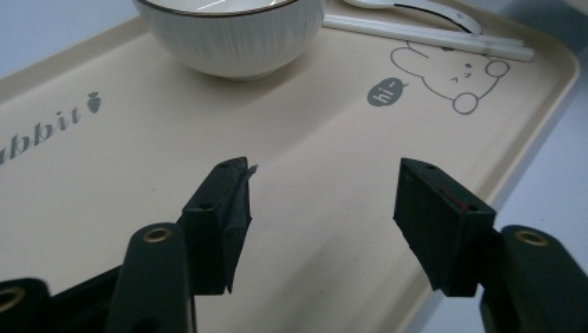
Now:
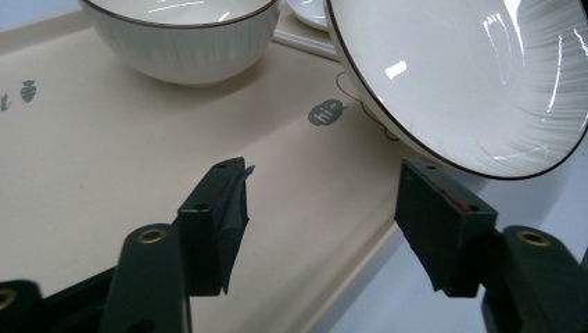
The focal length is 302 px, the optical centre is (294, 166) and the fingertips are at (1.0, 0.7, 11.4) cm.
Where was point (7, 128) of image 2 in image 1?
[80, 139]
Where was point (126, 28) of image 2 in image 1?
[185, 24]
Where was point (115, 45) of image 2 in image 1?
[173, 44]
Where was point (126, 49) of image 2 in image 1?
[184, 46]
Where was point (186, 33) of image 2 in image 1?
[244, 20]
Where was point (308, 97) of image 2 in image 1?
[364, 79]
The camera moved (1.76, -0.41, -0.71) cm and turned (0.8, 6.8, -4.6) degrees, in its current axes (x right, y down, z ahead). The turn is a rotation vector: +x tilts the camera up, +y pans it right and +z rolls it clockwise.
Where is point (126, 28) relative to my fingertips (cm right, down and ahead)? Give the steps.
In image 1: (185, 24)
Lens distortion: small
Corrected for the turn = (185, 24) rotated by (-0.8, -6.8, 4.6) degrees = (156, 12)
Parallax in x = 156 - 126 = 30 px
Pixels from centre = 156 - 294 = -138 px
Depth = (focal length × move right - pixels from centre × move ahead) / parallax = (302 × 1.76 - (-138) × (-0.71)) / 30 = (531.52 - 97.98) / 30 = 433.54 / 30 = 14.5 cm
Right of the camera = (x - centre x) × depth / focal length = (126 - 294) × 14.5 / 302 = -8.1 cm
Down from the camera = (y - centre y) × depth / focal length = (28 - 166) × 14.5 / 302 = -6.6 cm
From the fingertips = (right, down, depth) - fingertips = (-8.1, -6.6, 14.5) - (1.0, 0.7, 11.4) = (-9.1, -7.3, 3.1) cm
If I closed now, would that point be between the fingertips? no
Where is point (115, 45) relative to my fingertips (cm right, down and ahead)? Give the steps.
In image 1: (173, 44)
Lens distortion: small
Corrected for the turn = (173, 44) rotated by (-0.8, -6.8, 4.6) degrees = (141, 31)
Parallax in x = 141 - 115 = 26 px
Pixels from centre = 141 - 294 = -153 px
Depth = (focal length × move right - pixels from centre × move ahead) / parallax = (302 × 1.76 - (-153) × (-0.71)) / 26 = (531.52 - 108.63) / 26 = 422.89 / 26 = 16.3 cm
Right of the camera = (x - centre x) × depth / focal length = (115 - 294) × 16.3 / 302 = -9.7 cm
Down from the camera = (y - centre y) × depth / focal length = (45 - 166) × 16.3 / 302 = -6.5 cm
From the fingertips = (right, down, depth) - fingertips = (-9.7, -6.5, 16.3) - (1.0, 0.7, 11.4) = (-10.7, -7.2, 4.9) cm
If I closed now, would that point be between the fingertips? no
